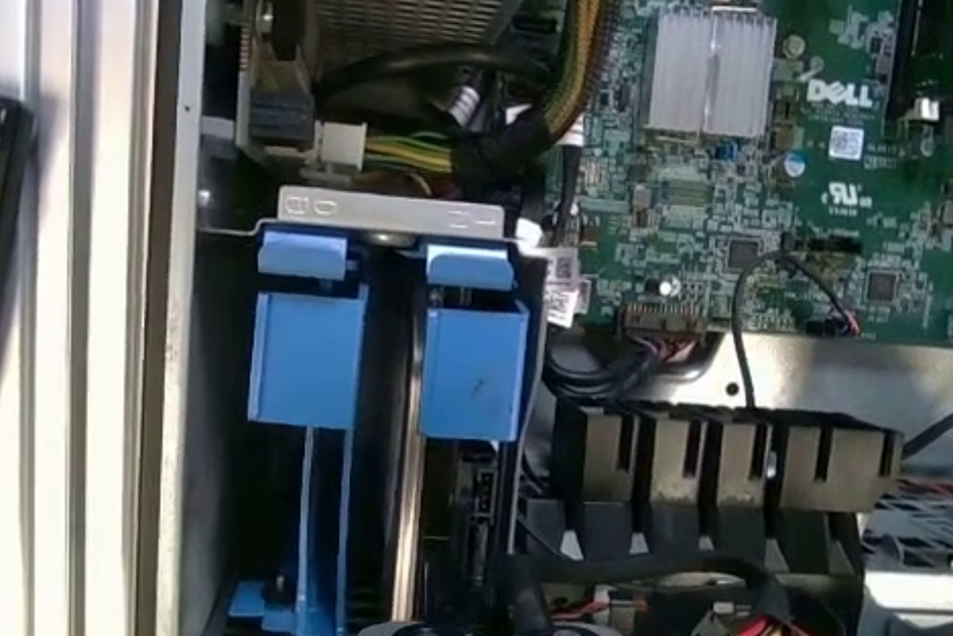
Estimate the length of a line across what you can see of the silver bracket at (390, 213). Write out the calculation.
Actual span ≈ 4.4 cm
Opposite edges: (279, 203), (502, 225)
Span in the image = √((502 − 279)² + (225 − 203)²) = 224 px
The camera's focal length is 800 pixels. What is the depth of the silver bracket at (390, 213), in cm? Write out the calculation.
Distance = focal length × actual span / span in the image = 800 × 4.4 / 224 = 15.7 cm
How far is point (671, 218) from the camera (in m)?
0.30
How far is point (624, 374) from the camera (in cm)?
29.5
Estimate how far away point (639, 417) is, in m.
0.23
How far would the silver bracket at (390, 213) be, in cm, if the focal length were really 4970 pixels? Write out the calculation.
Distance = focal length × actual span / span in the image = 4970 × 4.4 / 224 = 97.6 cm
